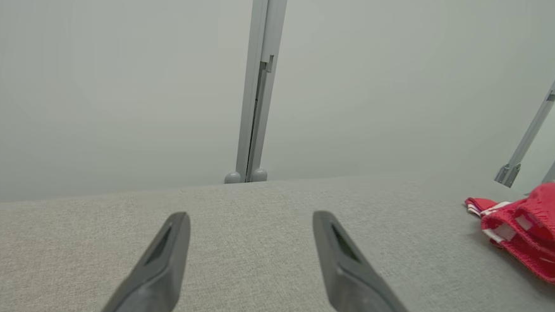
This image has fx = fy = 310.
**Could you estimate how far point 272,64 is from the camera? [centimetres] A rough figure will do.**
63

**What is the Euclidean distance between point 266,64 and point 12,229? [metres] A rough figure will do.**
0.49

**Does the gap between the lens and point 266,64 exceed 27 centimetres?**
yep

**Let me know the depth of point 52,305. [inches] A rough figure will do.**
8

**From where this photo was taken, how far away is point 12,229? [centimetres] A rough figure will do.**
27

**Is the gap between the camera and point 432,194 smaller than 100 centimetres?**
yep

